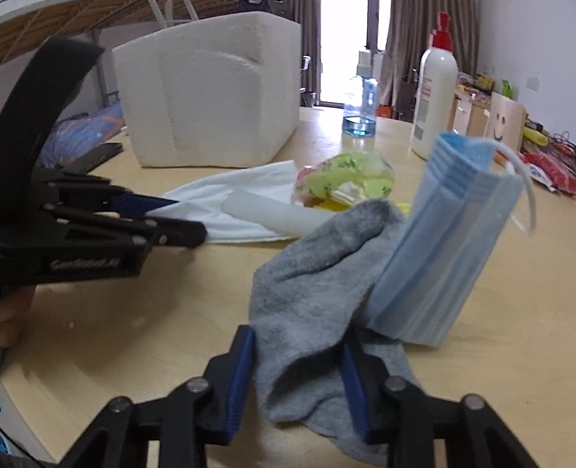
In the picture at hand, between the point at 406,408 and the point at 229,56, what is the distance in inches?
10.37

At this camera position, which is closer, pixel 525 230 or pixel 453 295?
pixel 453 295

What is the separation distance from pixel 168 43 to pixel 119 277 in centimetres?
22.5

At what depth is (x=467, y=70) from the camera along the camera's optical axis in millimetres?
2312

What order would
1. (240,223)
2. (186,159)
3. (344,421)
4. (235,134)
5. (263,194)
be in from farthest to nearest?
(186,159) > (235,134) > (263,194) > (240,223) > (344,421)

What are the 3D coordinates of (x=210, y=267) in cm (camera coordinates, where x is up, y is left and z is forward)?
(-2.1, 4.9, 16.8)

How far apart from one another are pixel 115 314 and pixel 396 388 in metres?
0.157

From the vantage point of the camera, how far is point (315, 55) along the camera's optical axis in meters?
3.028

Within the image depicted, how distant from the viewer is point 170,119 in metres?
0.251

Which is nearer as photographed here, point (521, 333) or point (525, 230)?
point (521, 333)

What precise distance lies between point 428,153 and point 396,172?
0.230 feet

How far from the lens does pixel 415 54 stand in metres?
2.506

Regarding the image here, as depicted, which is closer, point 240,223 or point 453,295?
point 453,295

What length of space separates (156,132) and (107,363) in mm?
241

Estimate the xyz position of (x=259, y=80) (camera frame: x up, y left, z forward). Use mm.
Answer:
(136, 26, 214)

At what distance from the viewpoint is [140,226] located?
0.134m

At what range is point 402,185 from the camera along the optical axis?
250 mm

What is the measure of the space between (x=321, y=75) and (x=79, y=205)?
12.594ft

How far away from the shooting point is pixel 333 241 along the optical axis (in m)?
0.132

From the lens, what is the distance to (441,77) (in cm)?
23.5

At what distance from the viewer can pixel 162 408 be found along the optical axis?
0.061 meters

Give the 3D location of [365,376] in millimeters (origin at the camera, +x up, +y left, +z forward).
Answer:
(-44, -24, 75)

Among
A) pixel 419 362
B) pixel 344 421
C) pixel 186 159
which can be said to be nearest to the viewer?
pixel 344 421
